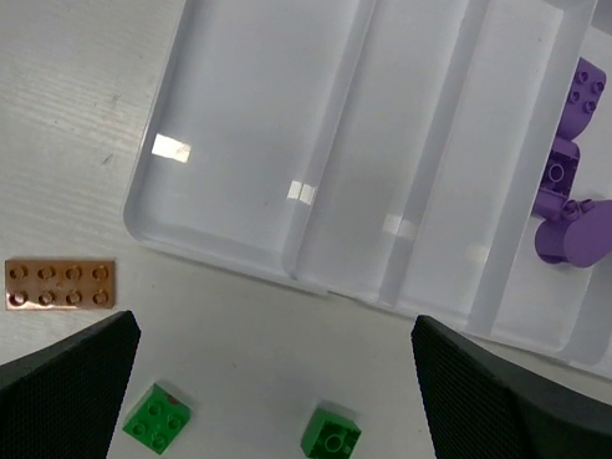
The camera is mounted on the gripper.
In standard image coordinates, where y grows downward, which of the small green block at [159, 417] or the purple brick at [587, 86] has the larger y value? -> the small green block
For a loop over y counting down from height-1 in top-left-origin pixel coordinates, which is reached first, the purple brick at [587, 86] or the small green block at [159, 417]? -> the small green block
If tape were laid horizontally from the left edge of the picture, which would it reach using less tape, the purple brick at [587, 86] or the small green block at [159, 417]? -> the small green block
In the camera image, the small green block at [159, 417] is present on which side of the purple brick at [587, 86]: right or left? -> left
